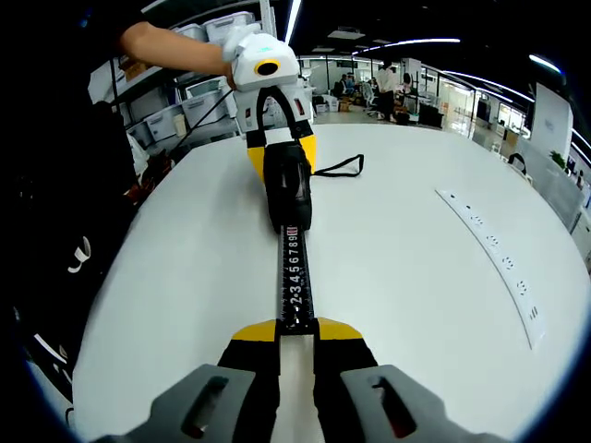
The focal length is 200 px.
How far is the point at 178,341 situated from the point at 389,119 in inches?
183.37

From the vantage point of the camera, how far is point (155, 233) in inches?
9.53

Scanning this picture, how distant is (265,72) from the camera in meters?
0.163

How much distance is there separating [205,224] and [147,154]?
1.192 metres

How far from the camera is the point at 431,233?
0.196m

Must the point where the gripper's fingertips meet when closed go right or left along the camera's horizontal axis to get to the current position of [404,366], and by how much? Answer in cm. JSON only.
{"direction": "right", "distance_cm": 7.4}

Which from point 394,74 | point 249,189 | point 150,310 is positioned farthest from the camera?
point 394,74

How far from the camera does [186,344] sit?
0.126 metres

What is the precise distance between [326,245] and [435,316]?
13.1cm

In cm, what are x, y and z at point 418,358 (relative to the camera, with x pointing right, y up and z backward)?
(9.2, -10.1, -10.4)

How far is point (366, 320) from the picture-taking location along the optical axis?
137 millimetres

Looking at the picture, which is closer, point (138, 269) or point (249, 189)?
point (138, 269)

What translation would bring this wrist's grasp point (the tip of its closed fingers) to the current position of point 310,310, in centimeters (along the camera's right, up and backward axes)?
(0.4, 0.5, -0.1)

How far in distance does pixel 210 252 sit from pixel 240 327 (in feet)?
0.328

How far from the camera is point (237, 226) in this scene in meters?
0.234

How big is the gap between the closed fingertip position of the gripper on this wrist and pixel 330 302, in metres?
0.035

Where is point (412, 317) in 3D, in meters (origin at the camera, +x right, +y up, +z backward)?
(0.095, -0.075, -0.131)

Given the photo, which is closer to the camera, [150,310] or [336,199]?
[150,310]

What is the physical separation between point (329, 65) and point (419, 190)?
246.10 inches

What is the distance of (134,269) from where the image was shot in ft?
0.625

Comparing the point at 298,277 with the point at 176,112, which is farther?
the point at 176,112

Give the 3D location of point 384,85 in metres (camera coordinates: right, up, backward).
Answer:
(1.877, 3.125, -3.127)

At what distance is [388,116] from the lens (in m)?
3.462

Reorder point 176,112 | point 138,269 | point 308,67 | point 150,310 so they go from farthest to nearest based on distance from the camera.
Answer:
point 308,67, point 176,112, point 138,269, point 150,310

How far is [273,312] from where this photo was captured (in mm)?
150

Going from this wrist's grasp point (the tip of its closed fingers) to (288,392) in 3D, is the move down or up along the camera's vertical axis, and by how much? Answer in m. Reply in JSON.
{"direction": "down", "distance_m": 0.053}

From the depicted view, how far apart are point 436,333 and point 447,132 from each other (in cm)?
88.8
